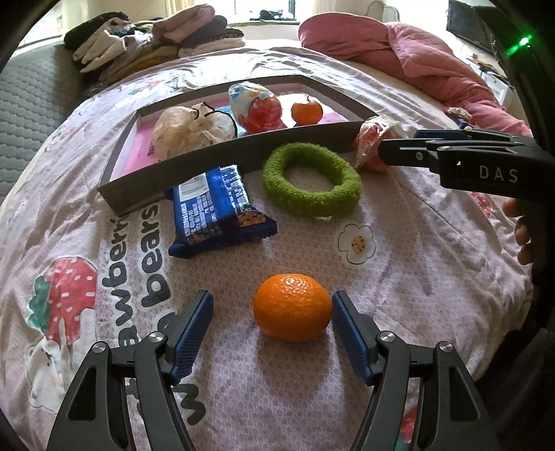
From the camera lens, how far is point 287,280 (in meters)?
0.106

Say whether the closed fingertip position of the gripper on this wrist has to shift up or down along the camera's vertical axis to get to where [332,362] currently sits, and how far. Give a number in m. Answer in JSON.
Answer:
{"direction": "down", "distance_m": 0.034}

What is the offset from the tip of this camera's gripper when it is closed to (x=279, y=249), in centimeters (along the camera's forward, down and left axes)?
(0.9, -2.7, -0.3)

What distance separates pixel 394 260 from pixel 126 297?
19.0 centimetres

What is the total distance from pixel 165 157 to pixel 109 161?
0.076 m

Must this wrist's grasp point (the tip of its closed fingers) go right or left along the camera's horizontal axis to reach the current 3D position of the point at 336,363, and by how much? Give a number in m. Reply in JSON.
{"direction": "right", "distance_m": 0.035}

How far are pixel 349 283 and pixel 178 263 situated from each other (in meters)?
0.112

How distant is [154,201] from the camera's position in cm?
17.0

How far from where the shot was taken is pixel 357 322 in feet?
0.280

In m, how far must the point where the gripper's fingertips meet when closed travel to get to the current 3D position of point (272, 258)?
0.022

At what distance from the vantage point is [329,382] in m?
0.093

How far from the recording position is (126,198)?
0.158 m

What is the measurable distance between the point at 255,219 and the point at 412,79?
0.802 meters

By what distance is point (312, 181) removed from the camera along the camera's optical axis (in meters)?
0.167

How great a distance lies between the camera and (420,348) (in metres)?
0.067

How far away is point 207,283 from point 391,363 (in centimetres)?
10.9

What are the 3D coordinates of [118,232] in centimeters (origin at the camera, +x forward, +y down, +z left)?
(14.9, -0.5, 13.4)

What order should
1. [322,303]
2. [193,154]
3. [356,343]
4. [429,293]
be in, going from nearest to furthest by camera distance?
[356,343] → [322,303] → [429,293] → [193,154]

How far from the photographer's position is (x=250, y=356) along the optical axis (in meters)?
0.105

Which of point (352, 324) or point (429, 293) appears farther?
point (429, 293)

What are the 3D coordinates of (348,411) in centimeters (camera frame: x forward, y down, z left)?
(8.2, 9.3, -4.0)

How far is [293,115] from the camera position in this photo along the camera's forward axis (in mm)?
220

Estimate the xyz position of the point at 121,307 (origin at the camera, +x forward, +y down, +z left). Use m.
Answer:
(0.113, 0.047, 0.103)

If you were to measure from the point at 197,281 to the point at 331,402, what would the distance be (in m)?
0.107

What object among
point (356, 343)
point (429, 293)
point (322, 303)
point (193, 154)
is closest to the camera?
point (356, 343)

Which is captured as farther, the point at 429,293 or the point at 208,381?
the point at 429,293

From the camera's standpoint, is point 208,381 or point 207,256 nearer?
point 208,381
